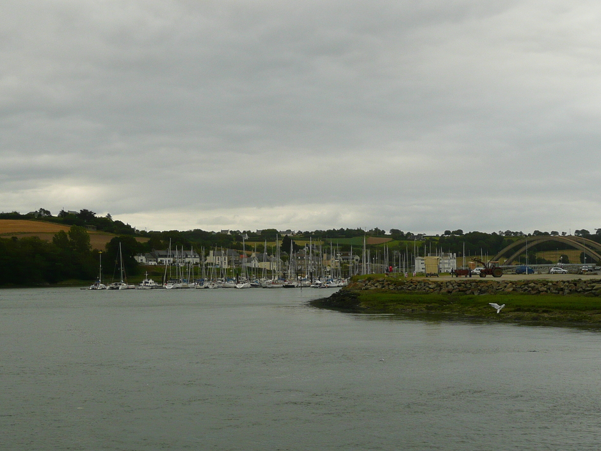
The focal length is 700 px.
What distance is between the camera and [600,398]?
20.4 metres

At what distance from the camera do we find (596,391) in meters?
21.5

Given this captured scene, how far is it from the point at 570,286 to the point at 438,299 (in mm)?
11105

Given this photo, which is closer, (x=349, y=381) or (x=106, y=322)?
(x=349, y=381)

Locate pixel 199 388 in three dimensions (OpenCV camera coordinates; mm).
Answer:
(-3374, 5444, 23393)

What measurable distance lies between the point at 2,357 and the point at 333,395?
63.0 ft

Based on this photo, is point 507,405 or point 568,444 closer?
point 568,444

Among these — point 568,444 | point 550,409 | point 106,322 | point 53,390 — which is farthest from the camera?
point 106,322

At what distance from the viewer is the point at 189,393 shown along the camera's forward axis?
22.6 meters

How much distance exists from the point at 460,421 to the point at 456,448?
8.07 ft

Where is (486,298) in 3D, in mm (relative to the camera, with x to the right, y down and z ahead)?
(15116, 5977, 56737)

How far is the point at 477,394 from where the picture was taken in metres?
21.5

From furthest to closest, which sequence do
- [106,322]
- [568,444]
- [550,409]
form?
[106,322], [550,409], [568,444]

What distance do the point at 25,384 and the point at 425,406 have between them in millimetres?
14334

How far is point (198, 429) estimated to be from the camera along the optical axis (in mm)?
17726

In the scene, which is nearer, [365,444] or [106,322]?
[365,444]

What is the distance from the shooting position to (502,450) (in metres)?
15.4

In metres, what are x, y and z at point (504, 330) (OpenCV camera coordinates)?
(11.88, 6.15, 40.63)

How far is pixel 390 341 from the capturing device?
36650 mm

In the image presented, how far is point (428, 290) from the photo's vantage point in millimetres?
67623

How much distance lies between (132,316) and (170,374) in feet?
136

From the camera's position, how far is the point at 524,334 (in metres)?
38.4

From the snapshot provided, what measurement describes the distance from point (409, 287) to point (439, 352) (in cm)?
4145
